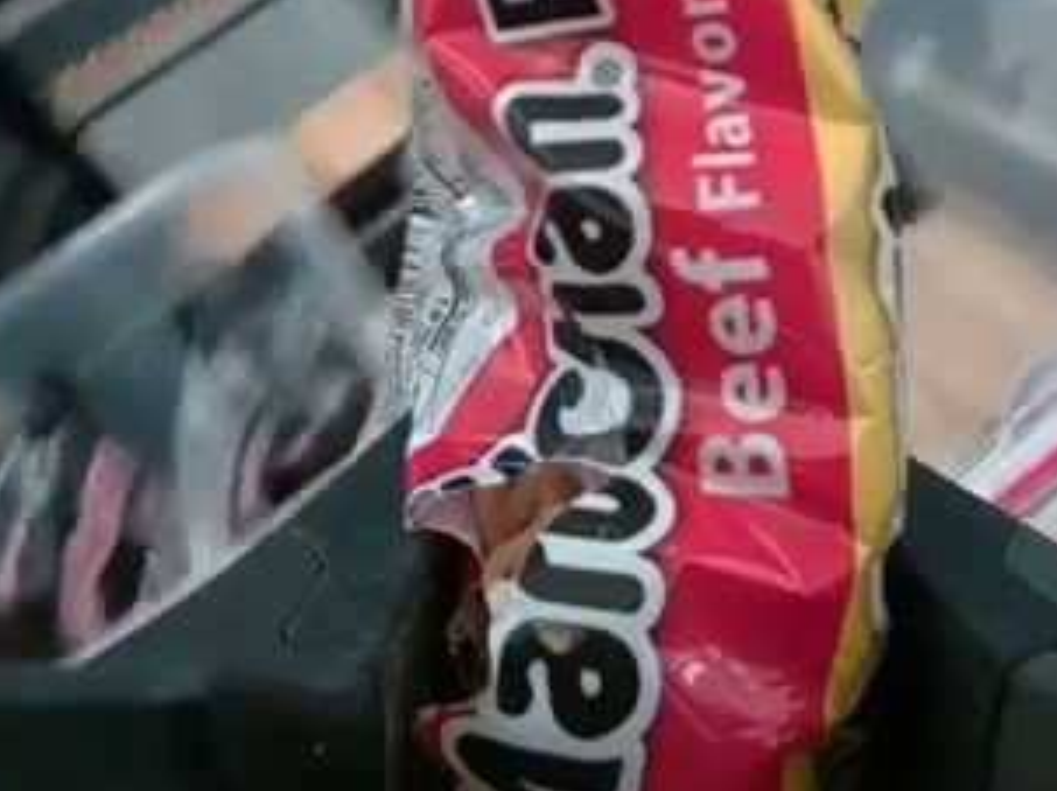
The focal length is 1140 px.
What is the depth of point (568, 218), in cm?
7.4
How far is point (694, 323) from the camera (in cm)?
7.3
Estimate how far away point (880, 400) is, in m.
0.071
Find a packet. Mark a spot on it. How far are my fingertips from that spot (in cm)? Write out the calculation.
Where the fingertips would meet: pixel (626, 422), depth ≈ 10.9 cm
Packet: pixel (645, 348), depth ≈ 7.4 cm
Forward = object depth - fingertip depth = 7.4 - 10.9 = -3.5 cm
Right of the fingertips ≈ -0.2 cm
Down from the fingertips ≈ -1.1 cm
Total distance = sqrt(forward^2 + right^2 + down^2) = sqrt((-3.5)^2 + (-0.2)^2 + (-1.1)^2) = 3.7 cm
